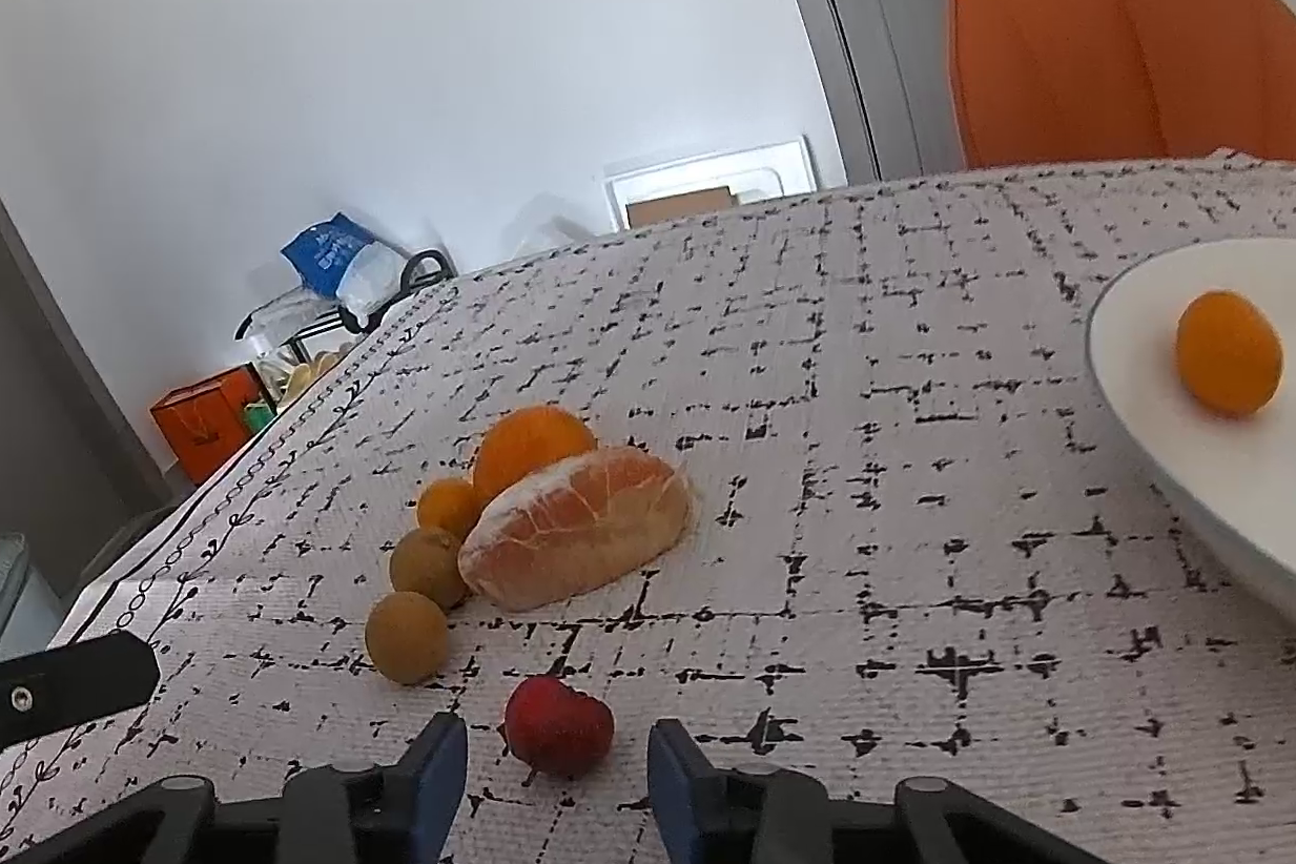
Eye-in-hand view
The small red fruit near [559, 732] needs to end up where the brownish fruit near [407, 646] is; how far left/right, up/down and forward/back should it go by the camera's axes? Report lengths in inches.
left by 1.7, then up by 0.5, then forward by 1.9
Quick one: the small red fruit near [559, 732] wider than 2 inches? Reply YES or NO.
NO
